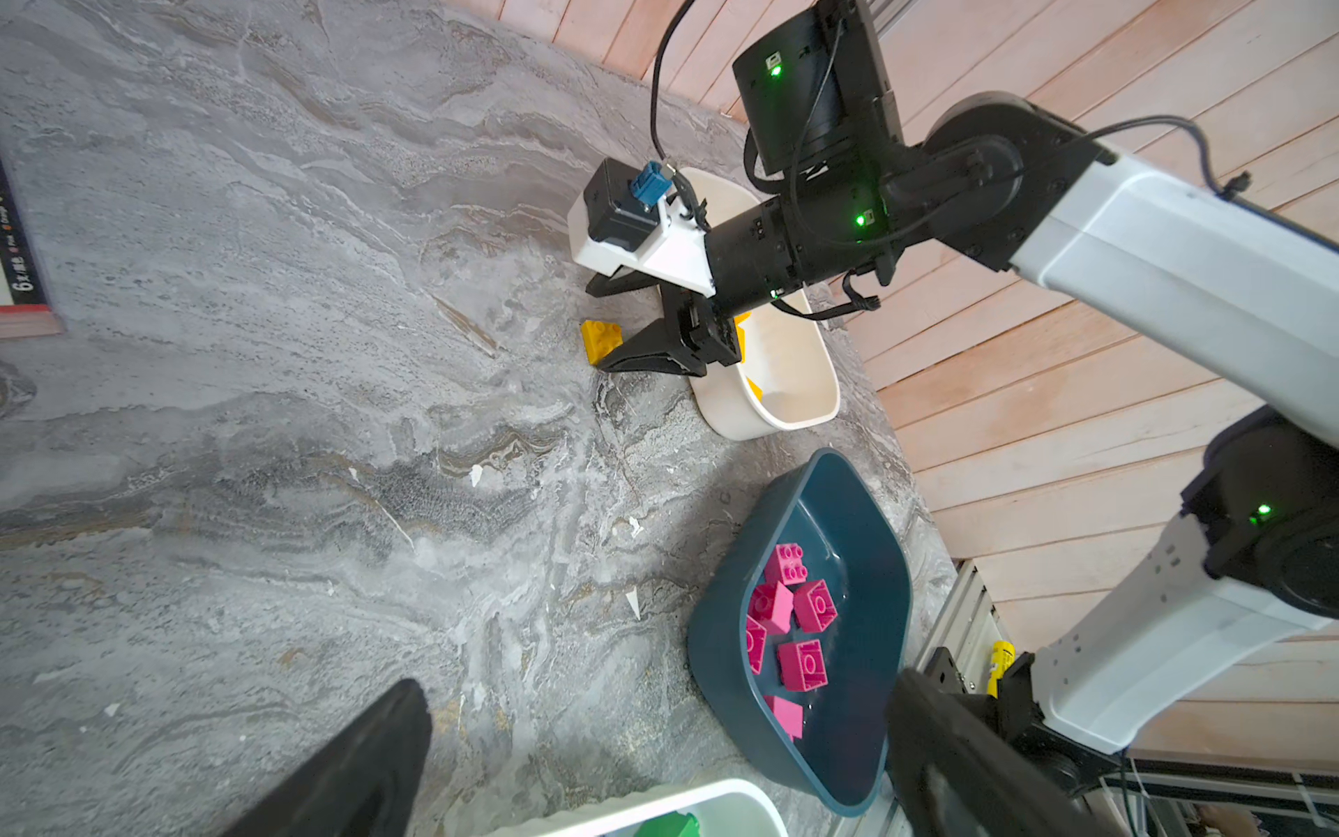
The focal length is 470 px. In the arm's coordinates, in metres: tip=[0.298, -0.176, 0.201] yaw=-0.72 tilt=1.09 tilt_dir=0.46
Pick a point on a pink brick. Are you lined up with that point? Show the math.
Pink brick: pixel (802, 655)
Spot straight below the gripper: (417, 707)
Offset right in the image ≈ 0.285 m
Offset up in the image ≈ 0.033 m
Image right, in the arm's axes = (cos(yaw), sin(yaw)) = (cos(-0.72), sin(-0.72)) = (0.752, -0.659)
Image up, in the arm's axes = (-sin(yaw), cos(yaw)) = (0.659, 0.752)
Move = offset right * image right + offset up * image up = 0.285 * (0.752, -0.659) + 0.033 * (0.659, 0.752) = (0.236, -0.163) m
Goal = tip + move = (0.298, -0.176) + (0.236, -0.163) = (0.534, -0.339) m
Length of the move = sqrt(0.236^2 + (-0.163)^2) = 0.287 m
Lined up (within 0.02 m)? 0.287 >= 0.02, so no
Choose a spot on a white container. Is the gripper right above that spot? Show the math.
White container: pixel (732, 809)
Spot straight below the gripper: (417, 707)
Offset right in the image ≈ 0.166 m
Offset up in the image ≈ -0.048 m
Image right, in the arm's axes = (cos(yaw), sin(yaw)) = (cos(-0.72), sin(-0.72)) = (0.752, -0.659)
Image up, in the arm's axes = (-sin(yaw), cos(yaw)) = (0.659, 0.752)
Move = offset right * image right + offset up * image up = 0.166 * (0.752, -0.659) + (-0.048) * (0.659, 0.752) = (0.093, -0.145) m
Goal = tip + move = (0.298, -0.176) + (0.093, -0.145) = (0.391, -0.321) m
Length of the move = sqrt(0.093^2 + (-0.145)^2) = 0.172 m
Lined up (within 0.02 m)? 0.172 >= 0.02, so no
